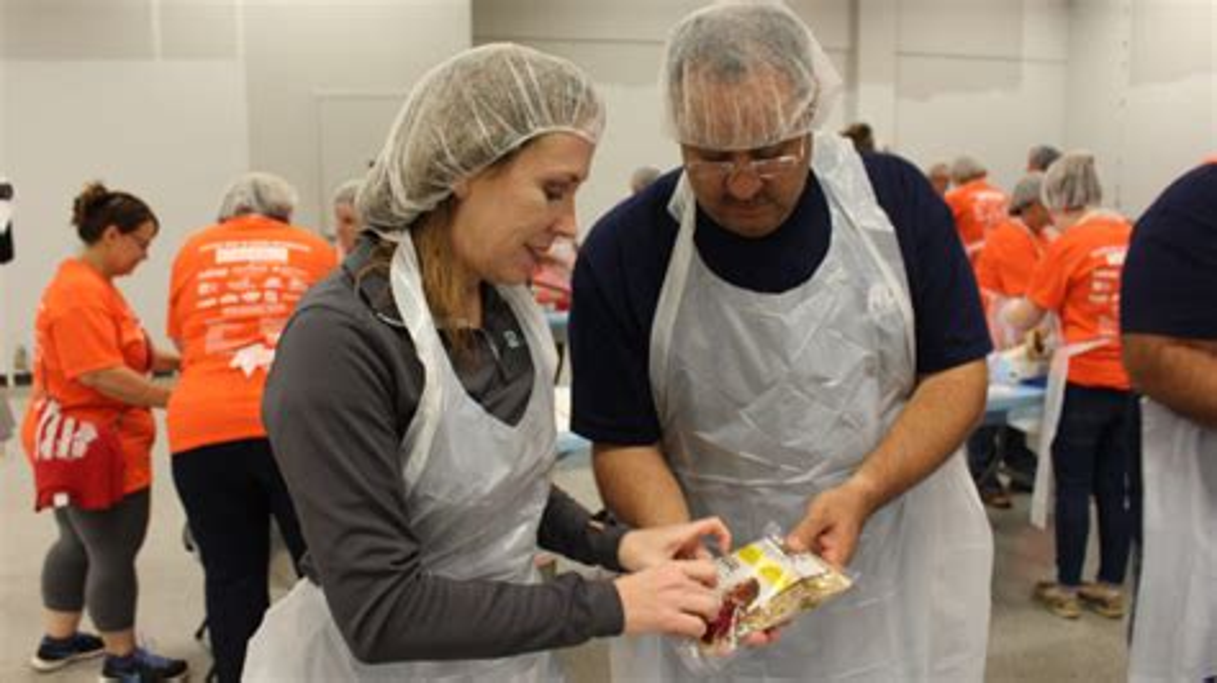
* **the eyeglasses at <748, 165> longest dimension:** 14 cm
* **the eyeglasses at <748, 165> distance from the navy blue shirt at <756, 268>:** 16 cm
